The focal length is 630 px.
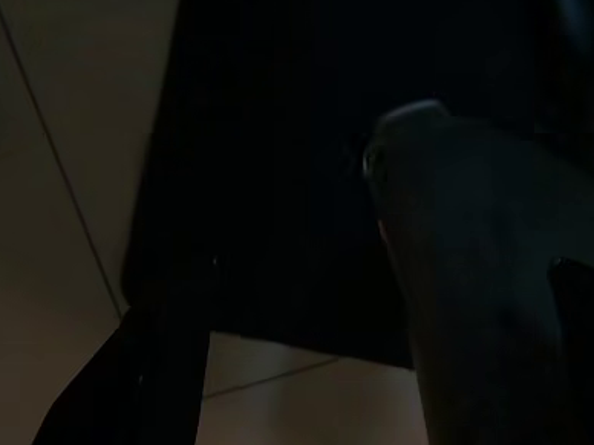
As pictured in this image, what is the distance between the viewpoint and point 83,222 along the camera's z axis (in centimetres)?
72.9

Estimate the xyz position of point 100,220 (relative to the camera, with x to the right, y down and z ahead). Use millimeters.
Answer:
(-222, -2, 727)

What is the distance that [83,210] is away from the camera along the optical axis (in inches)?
28.52

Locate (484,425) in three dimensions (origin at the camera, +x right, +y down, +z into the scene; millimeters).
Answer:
(34, 37, 112)

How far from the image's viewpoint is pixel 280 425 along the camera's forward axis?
821mm

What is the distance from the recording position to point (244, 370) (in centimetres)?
79.8

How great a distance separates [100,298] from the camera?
75.6cm

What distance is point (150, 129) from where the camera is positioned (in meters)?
0.693

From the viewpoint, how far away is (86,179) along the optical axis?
71.2cm

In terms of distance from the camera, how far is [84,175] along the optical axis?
0.710 meters

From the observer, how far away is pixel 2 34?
66.6cm
